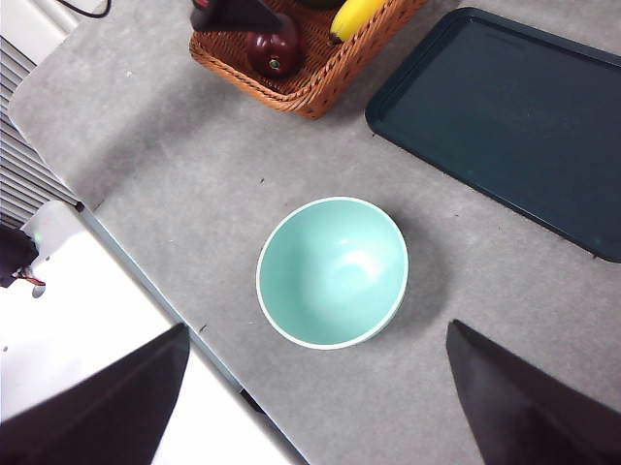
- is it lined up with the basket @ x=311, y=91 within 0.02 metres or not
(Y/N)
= N
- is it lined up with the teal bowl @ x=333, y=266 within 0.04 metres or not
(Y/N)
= N
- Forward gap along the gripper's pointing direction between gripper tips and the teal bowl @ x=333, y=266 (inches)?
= 9.5
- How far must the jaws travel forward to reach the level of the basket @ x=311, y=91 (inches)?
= 12.2
